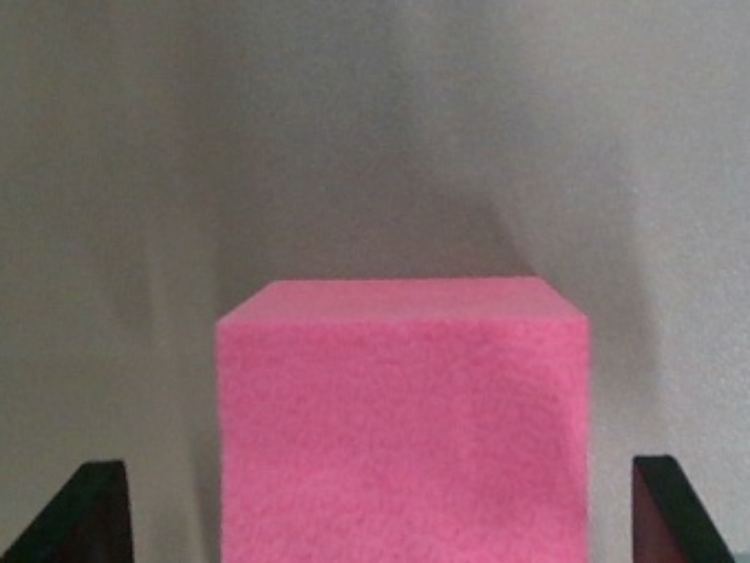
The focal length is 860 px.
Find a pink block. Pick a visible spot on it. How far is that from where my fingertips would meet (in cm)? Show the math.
Where the fingertips would meet: pixel (383, 471), depth ≈ 16.4 cm
Pink block: pixel (402, 420), depth ≈ 13.5 cm
Ahead = object depth - fingertip depth = 13.5 - 16.4 = -2.9 cm
Right of the fingertips ≈ 0.5 cm
Down from the fingertips ≈ -1.9 cm
Straight-line distance = √(ahead² + right² + down²) = √((-2.9)² + 0.5² + (-1.9)²) = 3.5 cm
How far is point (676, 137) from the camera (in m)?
0.19
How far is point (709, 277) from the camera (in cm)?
18.9
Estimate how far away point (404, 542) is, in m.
0.13
